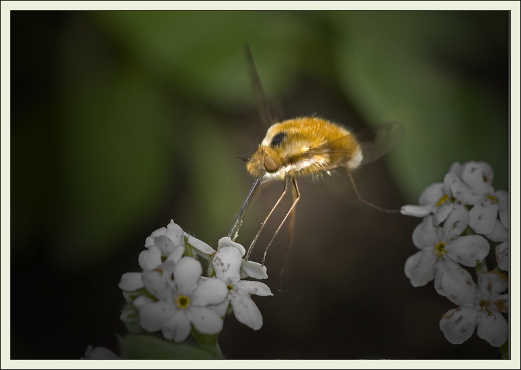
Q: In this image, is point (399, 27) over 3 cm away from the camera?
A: Yes
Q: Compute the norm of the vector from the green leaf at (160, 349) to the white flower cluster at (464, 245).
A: 2.8 cm
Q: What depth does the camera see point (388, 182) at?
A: 5.6 cm
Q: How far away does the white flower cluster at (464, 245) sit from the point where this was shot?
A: 5.3 cm
